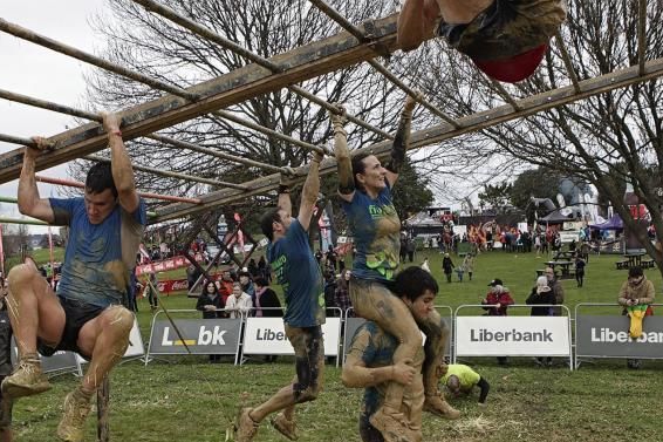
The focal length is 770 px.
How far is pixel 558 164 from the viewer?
49.5 ft

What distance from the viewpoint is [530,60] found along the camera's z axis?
3.38 meters

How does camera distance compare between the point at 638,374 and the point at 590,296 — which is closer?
the point at 638,374

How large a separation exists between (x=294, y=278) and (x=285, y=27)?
44.6 feet

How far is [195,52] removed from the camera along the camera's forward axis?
18.7 m

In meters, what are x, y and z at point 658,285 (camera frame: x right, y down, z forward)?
(10.34, 2.02, 24.72)

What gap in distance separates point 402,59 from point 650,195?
19.4ft

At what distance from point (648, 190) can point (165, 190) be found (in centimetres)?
1172

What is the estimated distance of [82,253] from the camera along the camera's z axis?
15.1ft

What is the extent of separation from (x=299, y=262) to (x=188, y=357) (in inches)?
387

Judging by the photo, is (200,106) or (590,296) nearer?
(200,106)

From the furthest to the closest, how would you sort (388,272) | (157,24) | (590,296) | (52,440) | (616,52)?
(590,296), (157,24), (616,52), (52,440), (388,272)

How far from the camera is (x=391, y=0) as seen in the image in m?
18.8

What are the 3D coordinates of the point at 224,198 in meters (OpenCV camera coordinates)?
(-1.05, -0.22, 7.53)

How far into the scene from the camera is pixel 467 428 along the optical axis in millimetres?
9272

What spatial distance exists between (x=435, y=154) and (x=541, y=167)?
14.9 ft

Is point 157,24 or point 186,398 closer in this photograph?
point 186,398

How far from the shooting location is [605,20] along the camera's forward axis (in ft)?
44.9

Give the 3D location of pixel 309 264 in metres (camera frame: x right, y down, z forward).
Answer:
(-0.18, 0.35, 6.37)

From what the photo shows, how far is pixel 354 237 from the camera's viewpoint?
221 inches

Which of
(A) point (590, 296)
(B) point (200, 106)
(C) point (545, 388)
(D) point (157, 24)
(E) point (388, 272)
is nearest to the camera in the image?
(B) point (200, 106)

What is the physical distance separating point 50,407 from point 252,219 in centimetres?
1397

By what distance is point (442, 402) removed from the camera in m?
6.12
